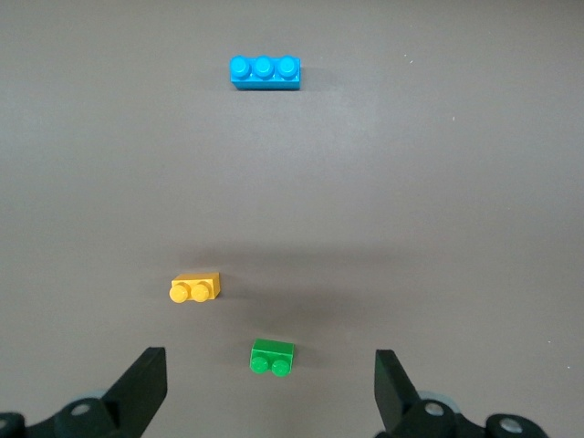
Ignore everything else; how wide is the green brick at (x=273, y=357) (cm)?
That'd be about 4.6 cm.
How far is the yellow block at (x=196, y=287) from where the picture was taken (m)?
0.502 m, roughly.
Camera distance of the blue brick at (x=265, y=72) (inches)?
Estimated at 18.2 in.
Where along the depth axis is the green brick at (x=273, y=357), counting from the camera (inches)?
20.8 in, roughly.
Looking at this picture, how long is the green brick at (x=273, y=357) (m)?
I'd say 0.066 m.
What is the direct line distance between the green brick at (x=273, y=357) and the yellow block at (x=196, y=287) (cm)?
Around 15.5 cm, point to point.
